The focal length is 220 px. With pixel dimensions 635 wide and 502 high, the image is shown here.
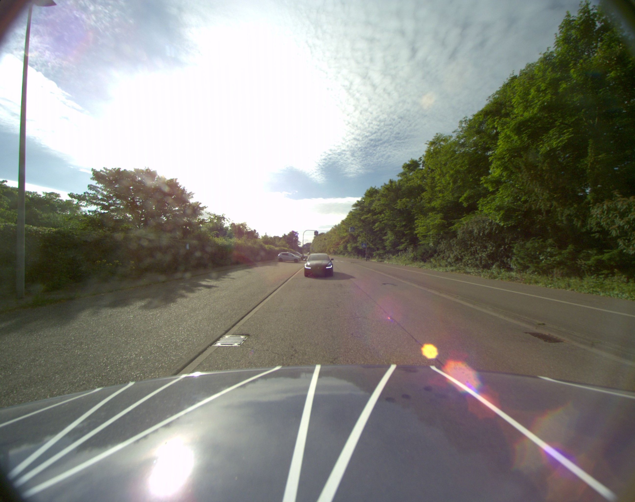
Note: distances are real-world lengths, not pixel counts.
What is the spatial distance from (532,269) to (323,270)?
35.1 ft

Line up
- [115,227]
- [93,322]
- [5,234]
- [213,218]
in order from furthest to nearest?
[213,218]
[115,227]
[5,234]
[93,322]

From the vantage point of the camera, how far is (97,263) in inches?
349

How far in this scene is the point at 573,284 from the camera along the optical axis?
29.4 feet

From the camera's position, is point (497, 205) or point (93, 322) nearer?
point (93, 322)

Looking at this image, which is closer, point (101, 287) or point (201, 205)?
point (101, 287)

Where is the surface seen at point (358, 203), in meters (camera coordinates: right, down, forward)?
(7.14, -9.04, 40.27)

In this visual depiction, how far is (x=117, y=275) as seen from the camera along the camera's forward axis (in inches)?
376

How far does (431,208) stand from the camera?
23.6 meters

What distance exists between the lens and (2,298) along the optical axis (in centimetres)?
625

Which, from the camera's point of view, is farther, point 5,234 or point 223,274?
point 223,274

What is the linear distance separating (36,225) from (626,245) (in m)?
45.5

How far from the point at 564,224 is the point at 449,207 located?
11.9 m

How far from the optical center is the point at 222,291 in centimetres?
936

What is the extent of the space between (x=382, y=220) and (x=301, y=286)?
97.4 ft

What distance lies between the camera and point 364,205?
40.4m

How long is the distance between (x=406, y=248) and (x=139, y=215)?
30.4 m

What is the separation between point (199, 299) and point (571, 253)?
1616cm

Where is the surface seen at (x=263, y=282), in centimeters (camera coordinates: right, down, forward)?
(-302, 159, 1229)

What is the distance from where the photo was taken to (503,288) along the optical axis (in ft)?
34.8

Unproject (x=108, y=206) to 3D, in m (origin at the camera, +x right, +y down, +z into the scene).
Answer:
(-18.13, -4.05, 19.27)

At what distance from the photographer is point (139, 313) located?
19.7 ft

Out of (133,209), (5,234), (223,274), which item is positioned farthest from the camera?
(133,209)
